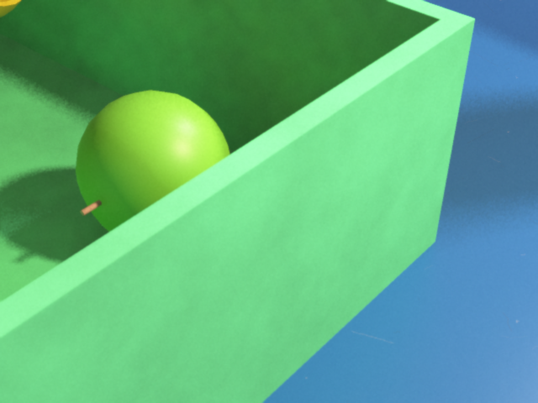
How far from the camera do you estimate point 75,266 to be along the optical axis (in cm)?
24.0

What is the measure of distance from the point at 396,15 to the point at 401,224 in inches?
3.58

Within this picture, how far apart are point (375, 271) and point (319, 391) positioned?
0.203ft

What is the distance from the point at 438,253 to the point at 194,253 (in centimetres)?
19.1

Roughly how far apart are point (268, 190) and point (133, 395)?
0.078 metres

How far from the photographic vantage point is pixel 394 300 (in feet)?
1.329

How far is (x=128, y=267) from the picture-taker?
0.249m

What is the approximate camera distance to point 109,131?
0.385 meters

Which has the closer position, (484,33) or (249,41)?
(249,41)

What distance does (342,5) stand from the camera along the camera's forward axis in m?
0.394

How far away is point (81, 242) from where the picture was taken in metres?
0.428

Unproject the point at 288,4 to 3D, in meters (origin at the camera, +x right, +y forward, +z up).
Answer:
(0.009, 0.414, 0.092)

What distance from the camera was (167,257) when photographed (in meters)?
0.262

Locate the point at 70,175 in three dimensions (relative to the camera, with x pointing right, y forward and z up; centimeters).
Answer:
(-10.5, 47.0, 1.4)

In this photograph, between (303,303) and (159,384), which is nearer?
(159,384)

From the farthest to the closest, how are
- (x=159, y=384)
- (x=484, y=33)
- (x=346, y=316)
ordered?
(x=484, y=33) → (x=346, y=316) → (x=159, y=384)

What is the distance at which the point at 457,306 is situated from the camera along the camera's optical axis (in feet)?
1.321

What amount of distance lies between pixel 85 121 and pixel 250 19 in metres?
0.130

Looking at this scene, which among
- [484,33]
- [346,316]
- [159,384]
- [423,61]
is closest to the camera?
[159,384]

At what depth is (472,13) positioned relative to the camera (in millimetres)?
641

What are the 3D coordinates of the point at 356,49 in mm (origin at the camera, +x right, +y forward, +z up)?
(39, 400, 69)

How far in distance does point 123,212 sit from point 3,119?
0.160 metres

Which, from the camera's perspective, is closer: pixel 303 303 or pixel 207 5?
pixel 303 303
